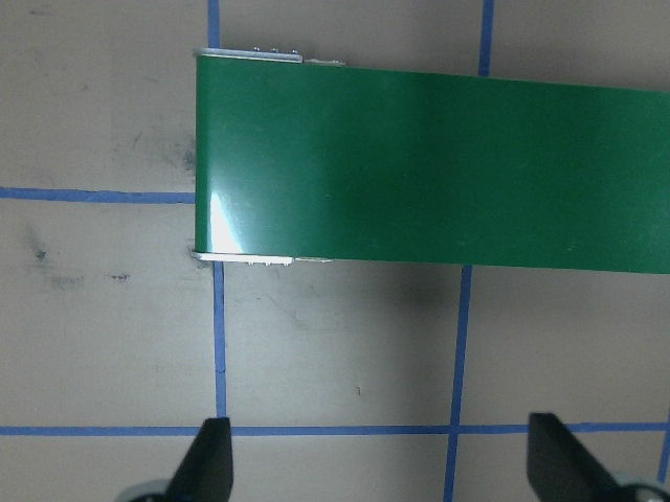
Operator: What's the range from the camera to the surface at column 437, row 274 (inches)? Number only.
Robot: 18.8
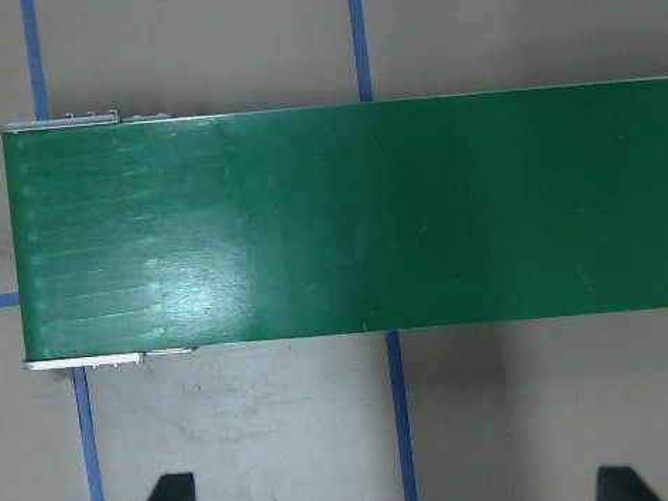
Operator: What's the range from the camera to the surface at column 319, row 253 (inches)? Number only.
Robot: 16.8
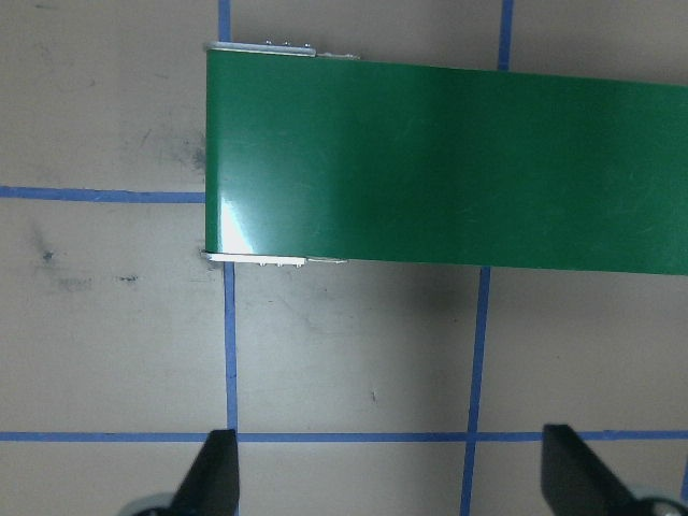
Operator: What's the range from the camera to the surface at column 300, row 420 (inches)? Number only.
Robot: 19.5
